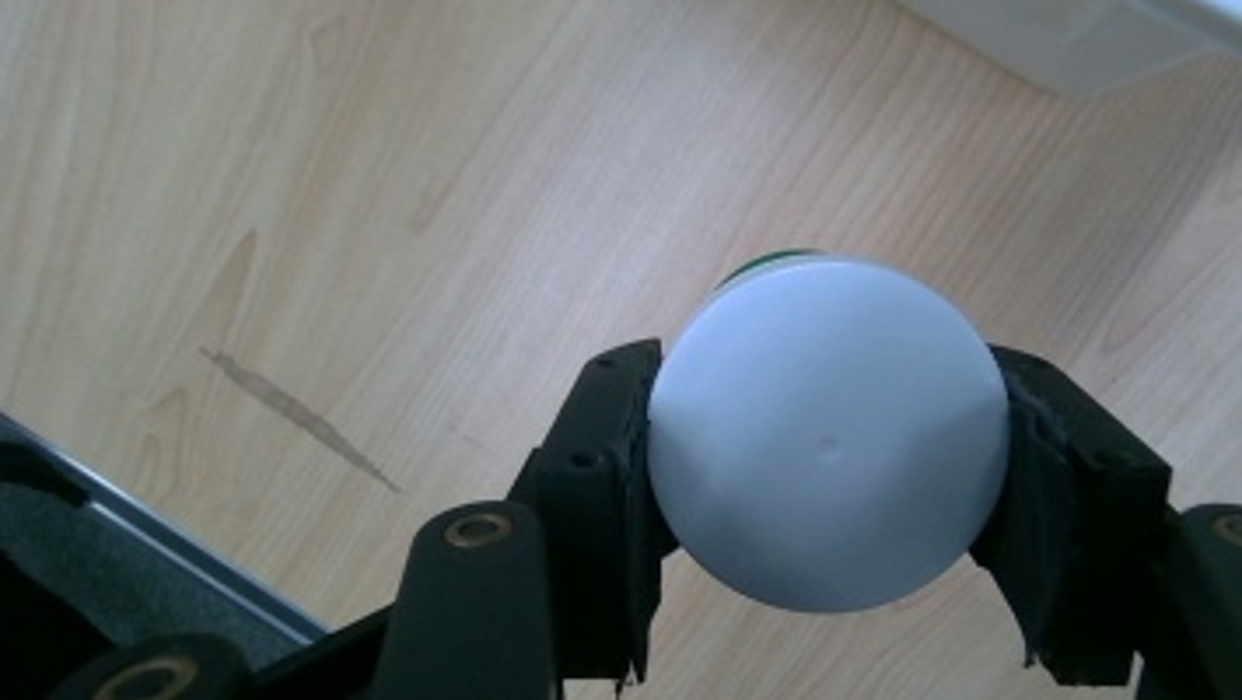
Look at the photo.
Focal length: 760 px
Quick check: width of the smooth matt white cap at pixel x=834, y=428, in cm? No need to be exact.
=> 4 cm
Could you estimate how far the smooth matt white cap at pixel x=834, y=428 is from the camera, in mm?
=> Close to 90 mm.
